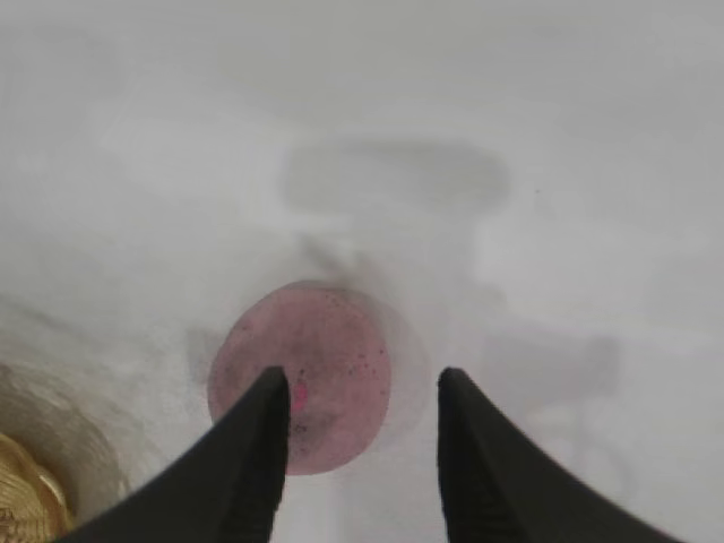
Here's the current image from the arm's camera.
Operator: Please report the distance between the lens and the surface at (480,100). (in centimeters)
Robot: ~22.1cm.
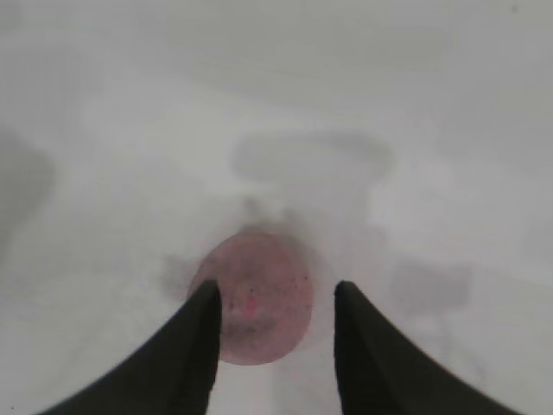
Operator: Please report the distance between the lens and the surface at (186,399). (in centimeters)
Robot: ~8.1cm.
